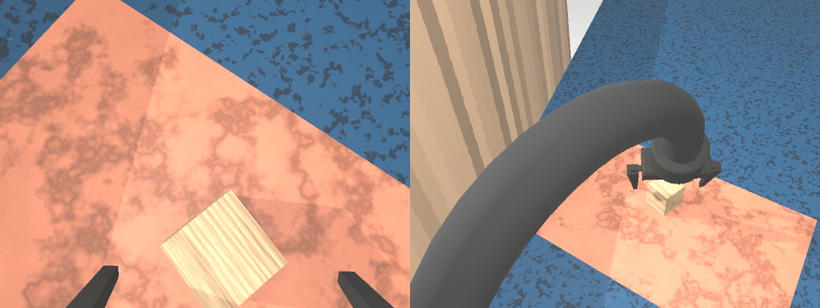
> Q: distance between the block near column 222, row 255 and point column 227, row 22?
17.0 cm.
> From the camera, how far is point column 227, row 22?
20.8 cm.
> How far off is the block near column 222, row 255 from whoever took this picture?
13.1 cm.
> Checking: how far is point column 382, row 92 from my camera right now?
20.1 cm.
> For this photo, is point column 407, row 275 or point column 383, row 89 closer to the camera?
Point column 407, row 275.
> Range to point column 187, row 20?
20.7 cm.
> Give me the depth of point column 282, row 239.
17.6 cm.
